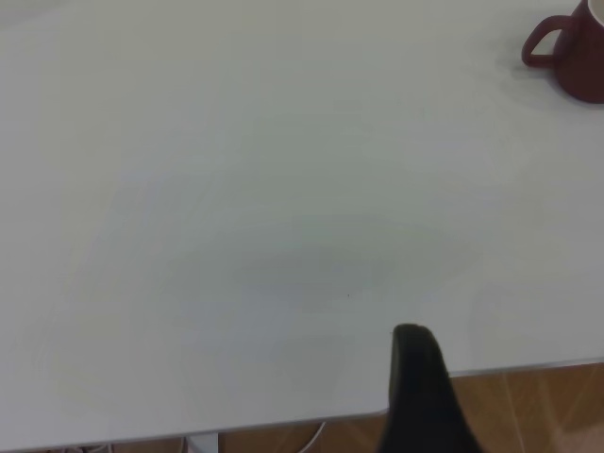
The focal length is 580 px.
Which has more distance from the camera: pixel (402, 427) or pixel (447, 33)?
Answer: pixel (447, 33)
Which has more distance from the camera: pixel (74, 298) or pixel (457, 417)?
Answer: pixel (74, 298)
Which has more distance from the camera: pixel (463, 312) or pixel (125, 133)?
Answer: pixel (125, 133)
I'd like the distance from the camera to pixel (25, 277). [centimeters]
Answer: 47.1
